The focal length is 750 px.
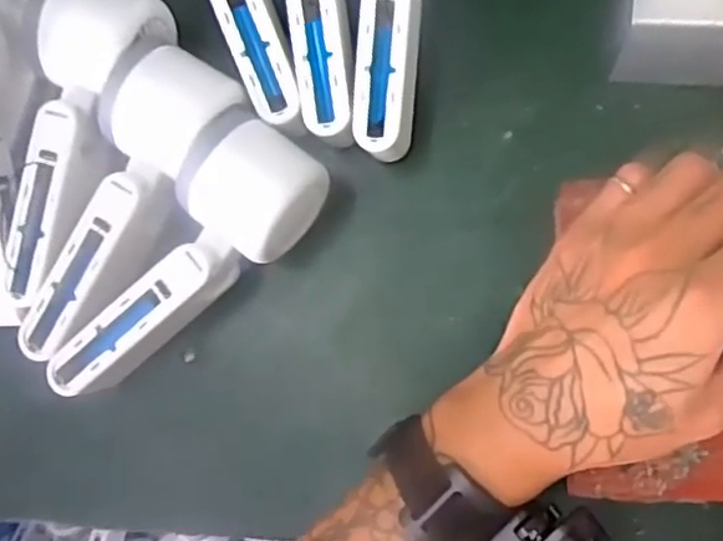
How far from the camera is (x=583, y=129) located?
374 mm

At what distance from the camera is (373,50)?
0.361m

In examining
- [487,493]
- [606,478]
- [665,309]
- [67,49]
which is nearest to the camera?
[665,309]

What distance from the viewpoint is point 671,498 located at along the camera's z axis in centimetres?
31.5

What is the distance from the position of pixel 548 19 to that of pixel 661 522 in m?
0.260

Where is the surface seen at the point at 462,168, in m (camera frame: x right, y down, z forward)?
(0.054, -0.053, 0.386)

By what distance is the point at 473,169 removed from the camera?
0.385 metres

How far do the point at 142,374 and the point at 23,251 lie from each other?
85mm

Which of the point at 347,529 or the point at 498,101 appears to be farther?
the point at 498,101

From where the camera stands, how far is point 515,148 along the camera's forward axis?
38.1cm

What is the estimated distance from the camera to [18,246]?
1.255 feet

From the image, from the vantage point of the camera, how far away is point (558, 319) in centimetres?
29.3

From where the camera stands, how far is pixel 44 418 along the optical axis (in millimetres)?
416

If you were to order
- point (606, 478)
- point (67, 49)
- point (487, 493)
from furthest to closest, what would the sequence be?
1. point (67, 49)
2. point (606, 478)
3. point (487, 493)

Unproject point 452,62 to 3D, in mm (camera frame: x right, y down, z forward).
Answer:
(49, -109, 394)

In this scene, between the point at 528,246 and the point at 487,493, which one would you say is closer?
the point at 487,493

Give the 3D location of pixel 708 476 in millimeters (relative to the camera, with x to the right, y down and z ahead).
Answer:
(152, 90, 312)

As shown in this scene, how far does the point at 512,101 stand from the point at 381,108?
73 millimetres

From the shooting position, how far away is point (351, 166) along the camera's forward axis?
39.8cm

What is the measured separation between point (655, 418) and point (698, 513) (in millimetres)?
120

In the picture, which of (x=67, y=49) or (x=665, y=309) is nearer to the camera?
(x=665, y=309)

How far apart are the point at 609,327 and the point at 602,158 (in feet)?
0.423

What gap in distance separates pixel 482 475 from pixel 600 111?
19.6 cm
